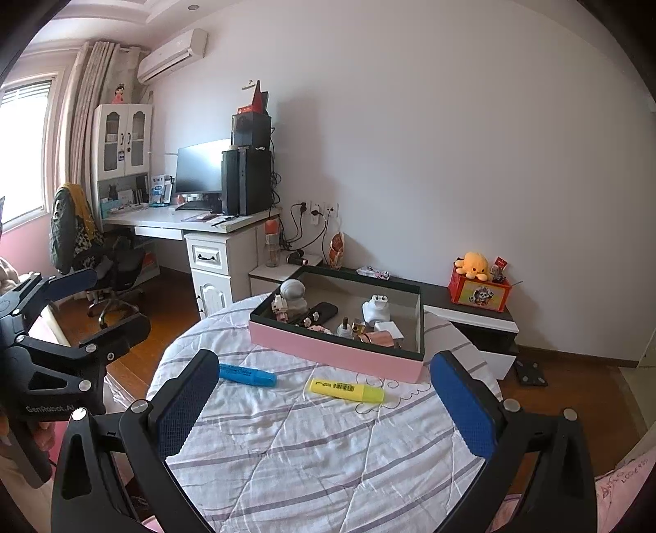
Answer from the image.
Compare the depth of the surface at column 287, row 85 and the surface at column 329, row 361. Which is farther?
surface at column 287, row 85

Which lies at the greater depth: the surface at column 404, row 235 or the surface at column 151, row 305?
surface at column 151, row 305

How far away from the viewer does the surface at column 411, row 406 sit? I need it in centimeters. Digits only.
30.6

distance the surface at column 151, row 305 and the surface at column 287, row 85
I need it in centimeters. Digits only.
190.9

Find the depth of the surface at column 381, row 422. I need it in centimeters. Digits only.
28.3

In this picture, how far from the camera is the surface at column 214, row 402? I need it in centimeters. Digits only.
29.1

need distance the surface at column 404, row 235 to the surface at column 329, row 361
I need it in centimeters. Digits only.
116.5

